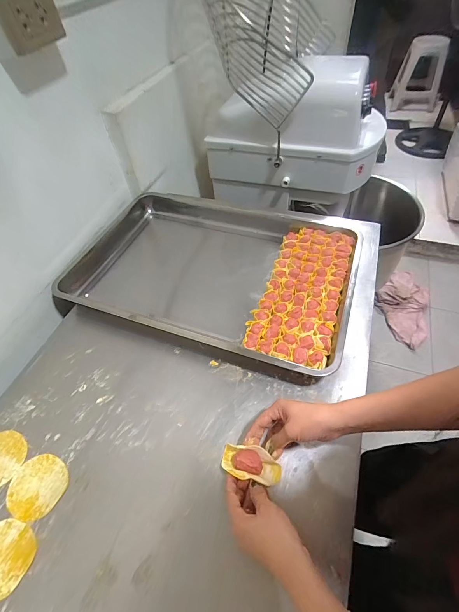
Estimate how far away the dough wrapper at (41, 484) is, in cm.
44.2
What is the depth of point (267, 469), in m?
0.408
